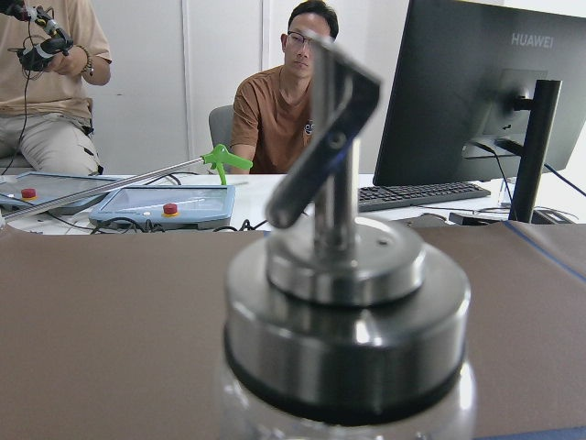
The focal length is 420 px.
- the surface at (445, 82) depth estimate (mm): 723
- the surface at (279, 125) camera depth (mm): 1580
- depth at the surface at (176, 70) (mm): 2331
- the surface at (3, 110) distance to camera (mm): 1447
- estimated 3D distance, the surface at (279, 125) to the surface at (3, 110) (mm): 954
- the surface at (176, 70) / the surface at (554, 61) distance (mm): 1985
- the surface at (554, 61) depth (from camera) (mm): 791
